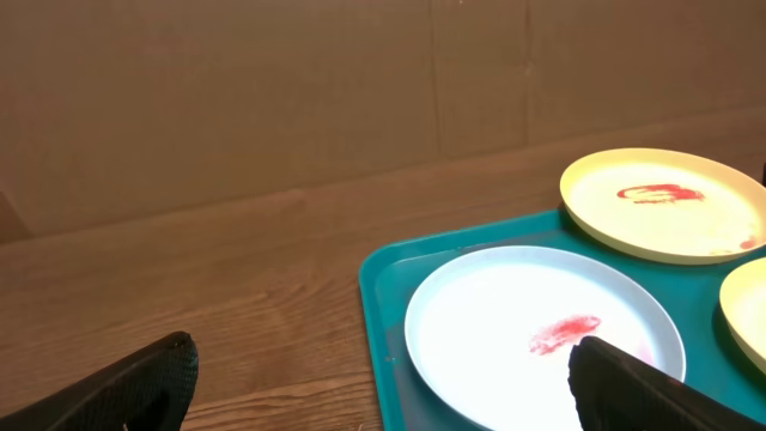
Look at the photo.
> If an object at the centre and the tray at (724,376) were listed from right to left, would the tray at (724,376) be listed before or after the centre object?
Before.
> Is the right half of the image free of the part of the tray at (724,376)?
No.
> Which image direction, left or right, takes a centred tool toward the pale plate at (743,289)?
Right.
